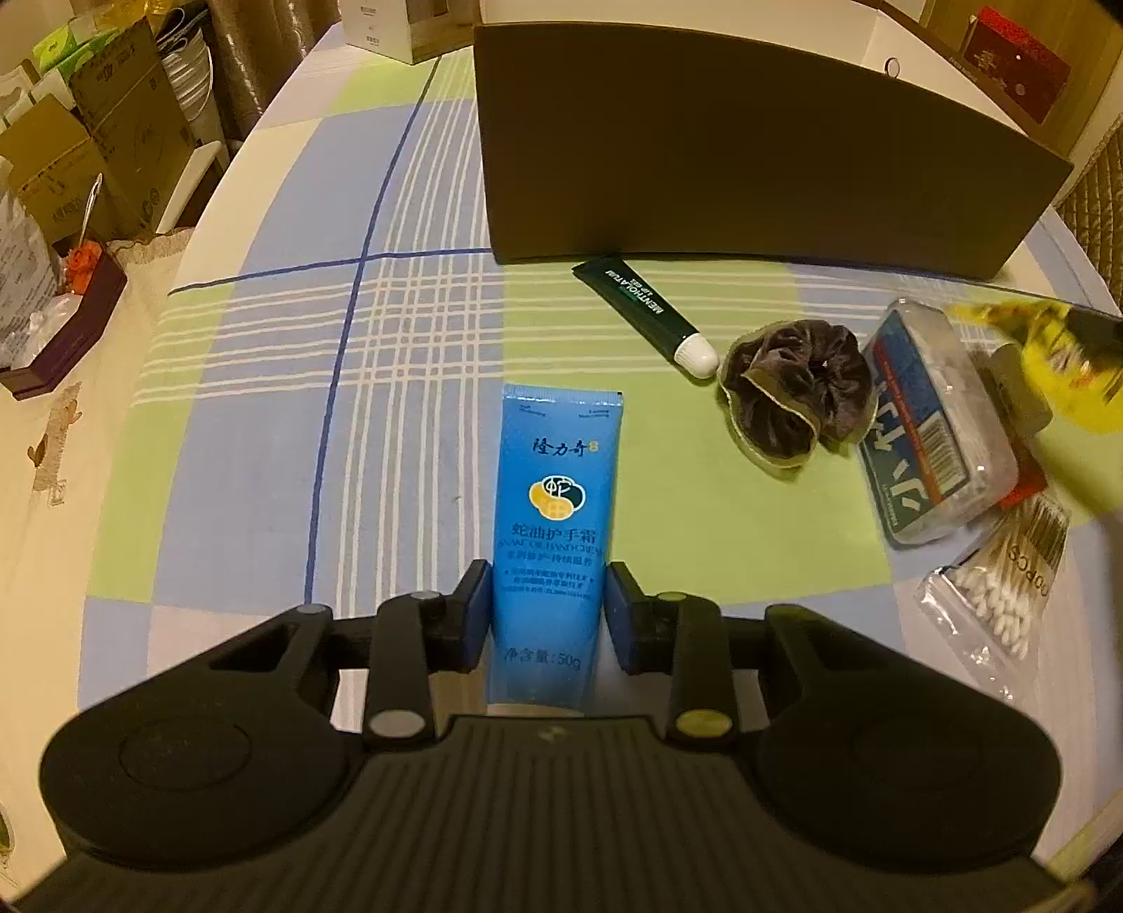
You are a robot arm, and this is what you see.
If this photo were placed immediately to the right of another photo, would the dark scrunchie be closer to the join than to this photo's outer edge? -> no
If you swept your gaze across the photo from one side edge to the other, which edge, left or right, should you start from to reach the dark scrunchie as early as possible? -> right
